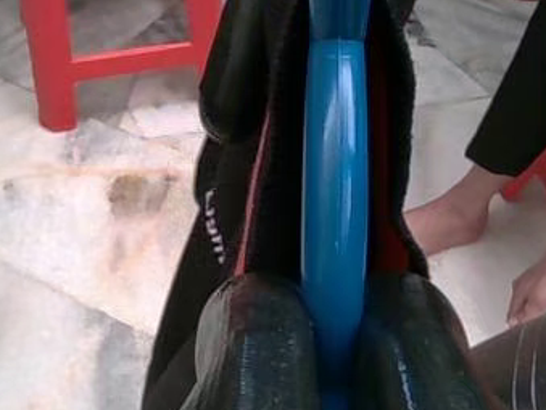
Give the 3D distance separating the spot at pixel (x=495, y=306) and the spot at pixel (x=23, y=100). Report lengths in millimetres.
approximately 864 millimetres
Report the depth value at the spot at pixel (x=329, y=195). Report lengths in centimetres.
approximately 8.5 centimetres
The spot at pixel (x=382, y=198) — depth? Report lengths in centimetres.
approximately 10.1 centimetres
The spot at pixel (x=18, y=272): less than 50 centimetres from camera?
no
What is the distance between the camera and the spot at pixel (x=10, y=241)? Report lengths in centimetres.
approximately 98.6 centimetres
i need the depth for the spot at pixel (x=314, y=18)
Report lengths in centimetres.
approximately 8.9 centimetres
